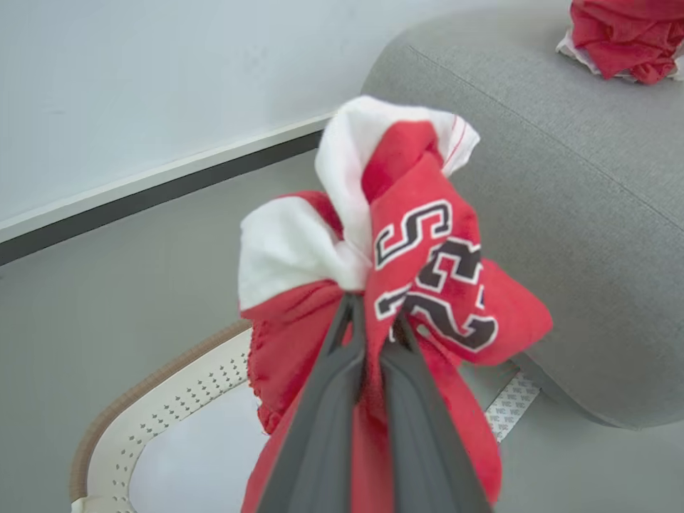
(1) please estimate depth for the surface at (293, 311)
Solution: 11.0 cm
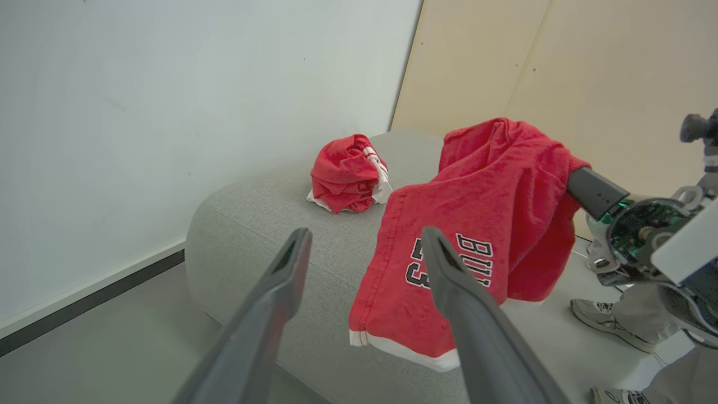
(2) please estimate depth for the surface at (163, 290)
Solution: 66.9 cm
